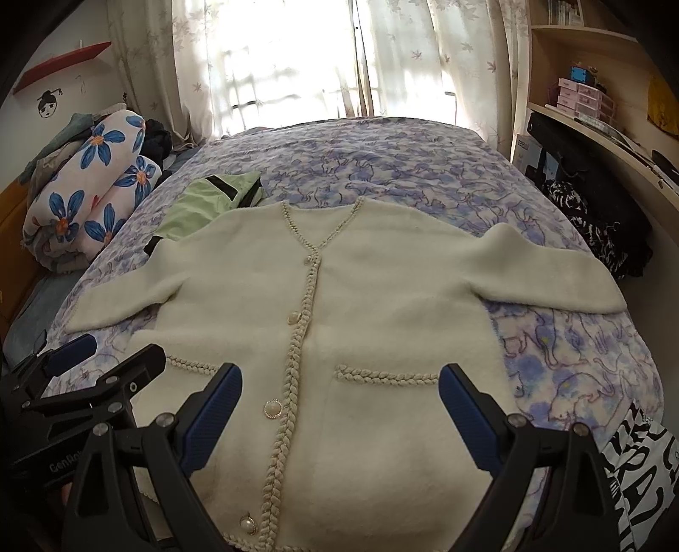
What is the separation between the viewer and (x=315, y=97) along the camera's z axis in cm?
113.2

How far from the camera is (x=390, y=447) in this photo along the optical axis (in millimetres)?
219

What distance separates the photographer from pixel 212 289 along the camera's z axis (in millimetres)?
413

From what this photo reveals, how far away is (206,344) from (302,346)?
0.142 m

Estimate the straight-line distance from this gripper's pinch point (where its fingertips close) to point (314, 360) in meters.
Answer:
0.171

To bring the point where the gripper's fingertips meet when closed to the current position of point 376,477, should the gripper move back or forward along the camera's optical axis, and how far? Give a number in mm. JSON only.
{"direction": "forward", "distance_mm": 67}

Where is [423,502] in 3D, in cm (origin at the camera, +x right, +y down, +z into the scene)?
(7.5, 19.1, 17.0)

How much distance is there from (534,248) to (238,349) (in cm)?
56.9

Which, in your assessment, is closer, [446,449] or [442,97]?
[446,449]

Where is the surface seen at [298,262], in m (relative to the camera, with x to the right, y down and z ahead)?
(-0.072, -0.053, 0.444)

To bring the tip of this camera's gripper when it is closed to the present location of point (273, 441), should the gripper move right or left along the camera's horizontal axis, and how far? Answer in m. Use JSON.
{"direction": "left", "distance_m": 0.069}

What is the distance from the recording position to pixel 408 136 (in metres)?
0.870

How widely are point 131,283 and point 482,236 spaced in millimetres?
780

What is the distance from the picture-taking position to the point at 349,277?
1.335 ft

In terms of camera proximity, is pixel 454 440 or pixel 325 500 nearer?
pixel 325 500

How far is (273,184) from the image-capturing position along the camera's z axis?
0.688 metres

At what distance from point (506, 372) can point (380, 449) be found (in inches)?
7.06

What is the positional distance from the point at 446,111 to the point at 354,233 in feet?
4.138

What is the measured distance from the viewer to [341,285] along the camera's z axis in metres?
0.396

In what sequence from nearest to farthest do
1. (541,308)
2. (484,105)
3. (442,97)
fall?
(541,308) < (484,105) < (442,97)

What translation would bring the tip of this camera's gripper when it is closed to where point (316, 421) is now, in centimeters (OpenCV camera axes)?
(-2.6, 9.7, 11.9)

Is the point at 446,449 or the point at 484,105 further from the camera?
the point at 484,105

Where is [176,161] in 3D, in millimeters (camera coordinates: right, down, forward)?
(-938, -747, 1130)

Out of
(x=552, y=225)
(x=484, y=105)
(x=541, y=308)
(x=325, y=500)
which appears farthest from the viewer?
(x=484, y=105)

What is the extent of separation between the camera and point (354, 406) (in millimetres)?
256

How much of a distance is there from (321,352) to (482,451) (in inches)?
9.58

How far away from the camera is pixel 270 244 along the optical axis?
0.489m
